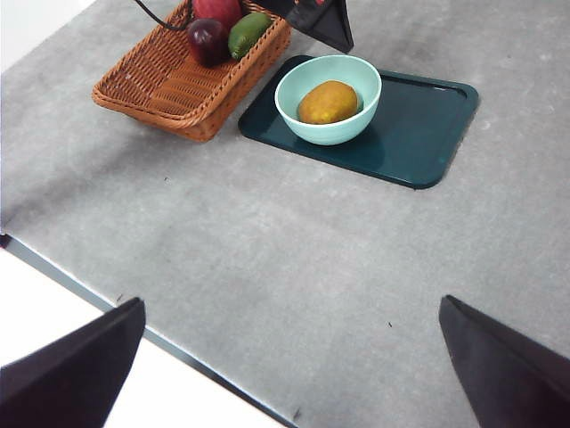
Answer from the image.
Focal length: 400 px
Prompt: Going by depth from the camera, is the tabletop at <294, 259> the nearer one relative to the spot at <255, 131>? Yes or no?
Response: Yes

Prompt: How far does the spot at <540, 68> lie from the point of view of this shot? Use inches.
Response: 19.2 in

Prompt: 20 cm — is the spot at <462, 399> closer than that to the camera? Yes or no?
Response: No

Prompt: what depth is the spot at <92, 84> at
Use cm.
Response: 65.6 cm

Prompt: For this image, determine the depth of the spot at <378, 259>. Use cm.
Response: 38.6 cm

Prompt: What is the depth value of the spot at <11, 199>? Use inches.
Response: 21.1 in

